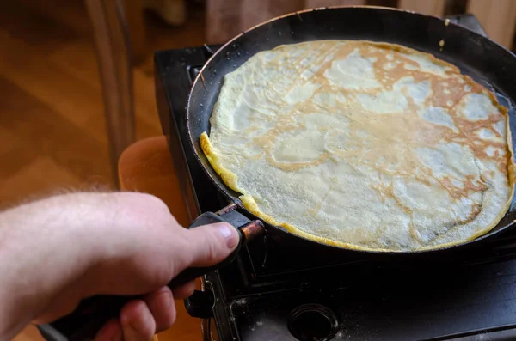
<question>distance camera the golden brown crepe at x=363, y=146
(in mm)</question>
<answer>601 mm.</answer>
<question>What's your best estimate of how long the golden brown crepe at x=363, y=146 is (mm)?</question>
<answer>220 mm.</answer>
